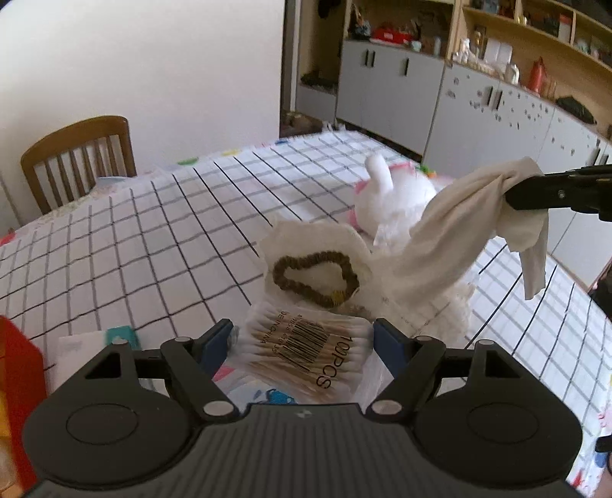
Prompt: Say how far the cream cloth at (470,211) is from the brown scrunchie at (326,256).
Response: 15.5 cm

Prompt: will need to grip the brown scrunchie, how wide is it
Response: 4.9 cm

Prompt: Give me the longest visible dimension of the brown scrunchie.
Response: 7.4 cm

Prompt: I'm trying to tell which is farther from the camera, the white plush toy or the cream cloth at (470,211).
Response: the white plush toy

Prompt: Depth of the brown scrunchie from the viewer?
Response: 27.6 cm

